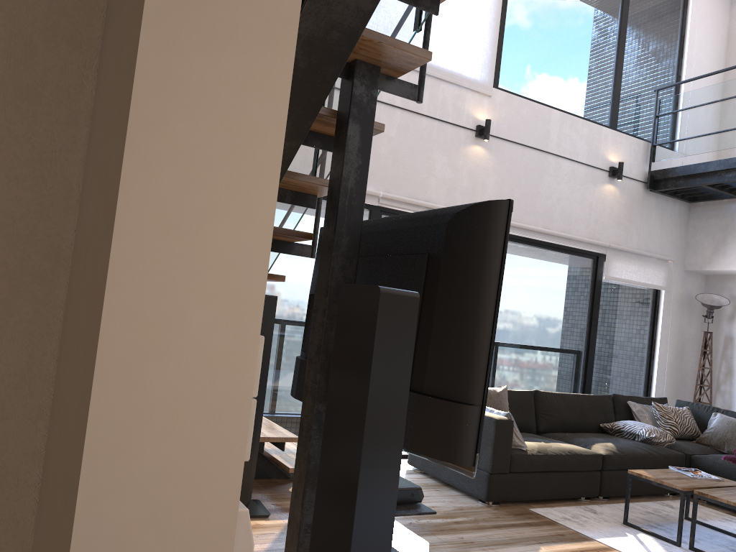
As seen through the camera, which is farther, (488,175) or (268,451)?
(488,175)

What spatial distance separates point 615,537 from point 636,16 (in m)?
5.35

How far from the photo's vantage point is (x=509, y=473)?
168 inches

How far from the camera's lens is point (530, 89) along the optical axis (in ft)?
19.6

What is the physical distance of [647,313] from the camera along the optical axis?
685 centimetres

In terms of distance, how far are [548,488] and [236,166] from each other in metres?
4.38

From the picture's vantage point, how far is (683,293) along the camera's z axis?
23.0 ft

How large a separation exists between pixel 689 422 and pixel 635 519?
1812mm

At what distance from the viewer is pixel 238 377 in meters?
0.54

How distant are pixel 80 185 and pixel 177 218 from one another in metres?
0.41

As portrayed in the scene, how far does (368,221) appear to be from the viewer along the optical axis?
232 centimetres

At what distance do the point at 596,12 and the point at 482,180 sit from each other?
233 centimetres

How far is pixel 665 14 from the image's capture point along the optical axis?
6.89 meters

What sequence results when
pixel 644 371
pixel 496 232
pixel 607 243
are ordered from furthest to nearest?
pixel 644 371 → pixel 607 243 → pixel 496 232

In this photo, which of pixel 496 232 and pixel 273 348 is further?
pixel 273 348

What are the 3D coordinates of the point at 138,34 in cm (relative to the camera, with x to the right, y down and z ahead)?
(-18, -20, 50)

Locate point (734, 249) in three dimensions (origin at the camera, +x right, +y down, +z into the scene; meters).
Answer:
(3.76, -0.38, 6.54)

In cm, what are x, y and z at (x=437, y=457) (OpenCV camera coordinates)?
(19, 46, 172)

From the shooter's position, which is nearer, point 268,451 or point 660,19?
point 268,451

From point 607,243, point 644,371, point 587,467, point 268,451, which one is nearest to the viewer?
point 268,451

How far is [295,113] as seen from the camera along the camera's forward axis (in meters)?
1.91

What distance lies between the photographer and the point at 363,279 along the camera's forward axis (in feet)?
7.30

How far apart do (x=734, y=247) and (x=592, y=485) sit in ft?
11.2
